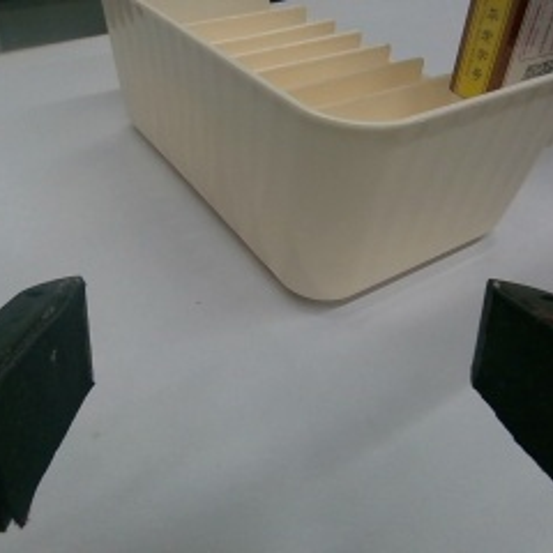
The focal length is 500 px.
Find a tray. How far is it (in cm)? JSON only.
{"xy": [344, 197], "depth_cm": 24.0}
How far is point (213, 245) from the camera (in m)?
0.337
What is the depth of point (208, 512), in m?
0.211
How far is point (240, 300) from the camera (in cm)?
30.3
